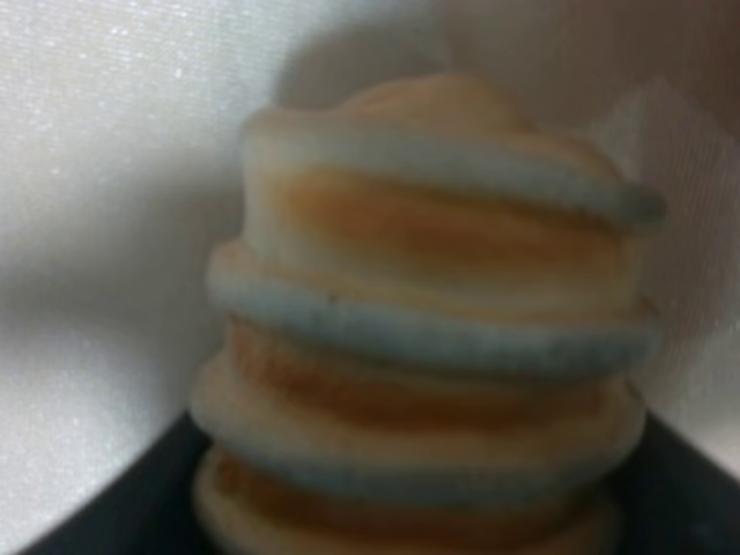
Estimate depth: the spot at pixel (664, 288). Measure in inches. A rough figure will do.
5 inches
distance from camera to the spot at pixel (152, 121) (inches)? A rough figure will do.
4 inches
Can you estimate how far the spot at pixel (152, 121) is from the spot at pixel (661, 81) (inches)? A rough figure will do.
3 inches
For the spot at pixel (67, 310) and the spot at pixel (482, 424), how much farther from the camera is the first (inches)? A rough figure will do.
1 inch
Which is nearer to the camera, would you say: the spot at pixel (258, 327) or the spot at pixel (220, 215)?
The spot at pixel (258, 327)
